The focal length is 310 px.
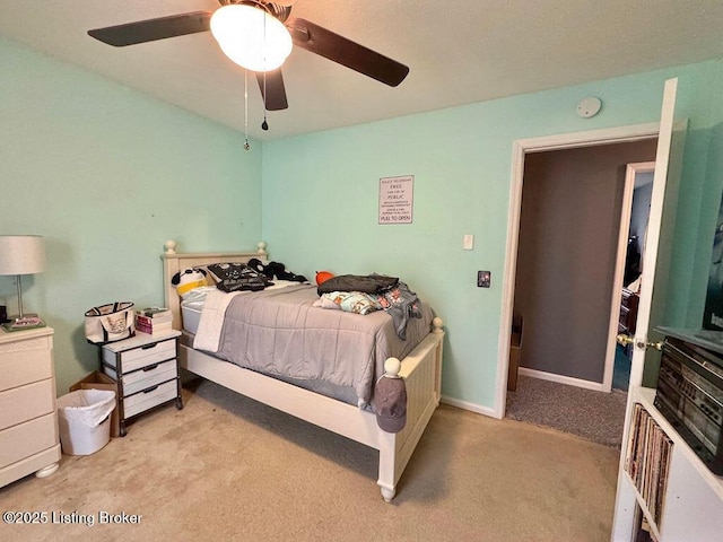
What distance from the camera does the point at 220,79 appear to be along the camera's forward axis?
2.02 m

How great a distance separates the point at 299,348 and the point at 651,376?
2022mm

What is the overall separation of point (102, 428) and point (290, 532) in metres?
1.33

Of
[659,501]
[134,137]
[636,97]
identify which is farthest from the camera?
[134,137]

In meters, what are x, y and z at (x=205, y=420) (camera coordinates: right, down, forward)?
(-1.11, 1.06, 2.19)

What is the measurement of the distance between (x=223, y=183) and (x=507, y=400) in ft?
10.4

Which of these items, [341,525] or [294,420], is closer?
[341,525]

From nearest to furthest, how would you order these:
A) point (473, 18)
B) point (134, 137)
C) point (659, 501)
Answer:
point (659, 501)
point (473, 18)
point (134, 137)

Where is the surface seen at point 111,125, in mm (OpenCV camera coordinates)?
(-1730, -1004, 2131)

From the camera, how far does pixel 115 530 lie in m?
1.36

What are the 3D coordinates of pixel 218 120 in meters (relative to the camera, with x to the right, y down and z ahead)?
(-1.27, -1.34, 2.73)

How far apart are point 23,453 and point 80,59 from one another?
2.22 metres

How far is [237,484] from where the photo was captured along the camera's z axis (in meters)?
1.63

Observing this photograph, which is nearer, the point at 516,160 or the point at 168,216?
the point at 516,160

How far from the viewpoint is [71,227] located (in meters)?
2.01

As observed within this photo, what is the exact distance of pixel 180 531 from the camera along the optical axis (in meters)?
1.37

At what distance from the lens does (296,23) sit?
1.14 metres

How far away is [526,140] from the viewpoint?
6.82 feet

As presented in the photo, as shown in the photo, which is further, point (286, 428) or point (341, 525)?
point (286, 428)

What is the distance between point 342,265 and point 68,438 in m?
2.14

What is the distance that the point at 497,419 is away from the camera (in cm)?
230

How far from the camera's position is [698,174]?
5.56 ft

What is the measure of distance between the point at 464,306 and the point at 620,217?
165cm
